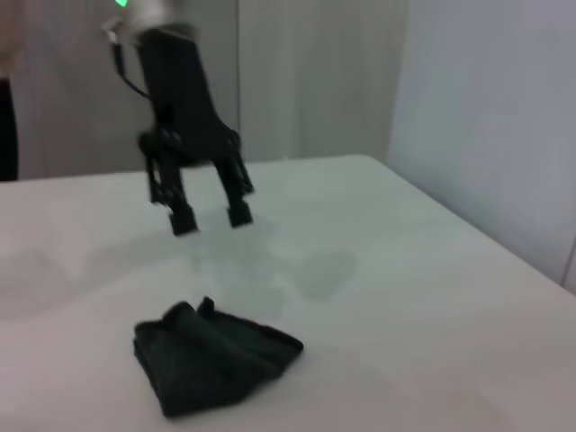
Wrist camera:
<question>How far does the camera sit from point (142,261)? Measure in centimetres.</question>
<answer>Approx. 56.4 cm</answer>
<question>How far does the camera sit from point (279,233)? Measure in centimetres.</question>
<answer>Approx. 63.8 cm</answer>
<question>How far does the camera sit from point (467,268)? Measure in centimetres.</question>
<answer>Approx. 59.9 cm</answer>
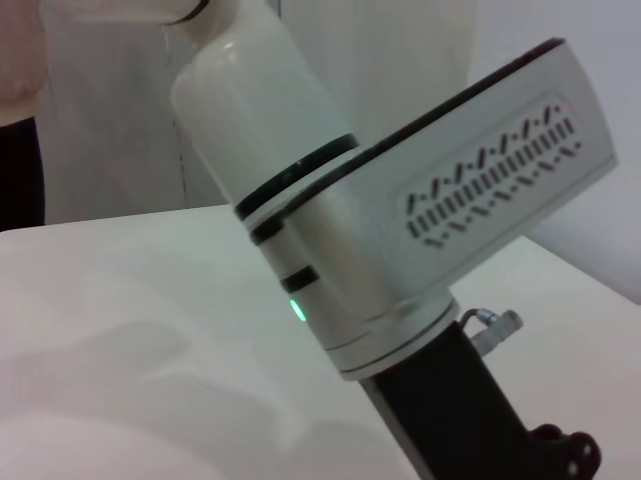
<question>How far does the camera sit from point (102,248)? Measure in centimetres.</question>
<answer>Approx. 66.0 cm</answer>
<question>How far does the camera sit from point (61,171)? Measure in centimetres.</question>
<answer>Approx. 149.2 cm</answer>
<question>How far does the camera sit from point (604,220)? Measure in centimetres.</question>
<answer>Approx. 64.9 cm</answer>
